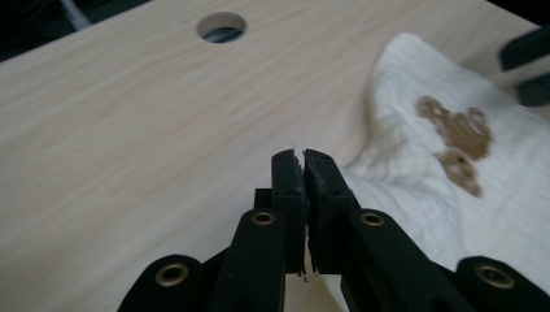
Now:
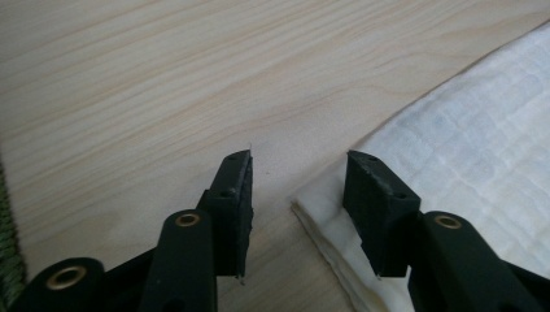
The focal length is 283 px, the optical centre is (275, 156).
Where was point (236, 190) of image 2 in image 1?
on the gripper
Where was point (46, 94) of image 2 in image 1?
out of view
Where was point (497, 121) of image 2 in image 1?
out of view
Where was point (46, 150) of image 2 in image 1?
out of view
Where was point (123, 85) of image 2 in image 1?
out of view
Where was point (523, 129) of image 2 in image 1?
out of view
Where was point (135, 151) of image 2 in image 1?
out of view
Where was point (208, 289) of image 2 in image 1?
on the gripper
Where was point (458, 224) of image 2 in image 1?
on the gripper
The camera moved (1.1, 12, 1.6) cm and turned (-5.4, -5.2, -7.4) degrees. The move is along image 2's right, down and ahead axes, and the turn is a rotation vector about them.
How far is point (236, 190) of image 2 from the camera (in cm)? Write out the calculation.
Same point in image 1: it moves with the camera, so can't triangulate
Estimated depth ≈ 7.5 cm
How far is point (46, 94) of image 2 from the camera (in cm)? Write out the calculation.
Same point in image 1: out of view, so can't triangulate
Estimated depth ≈ 14.3 cm
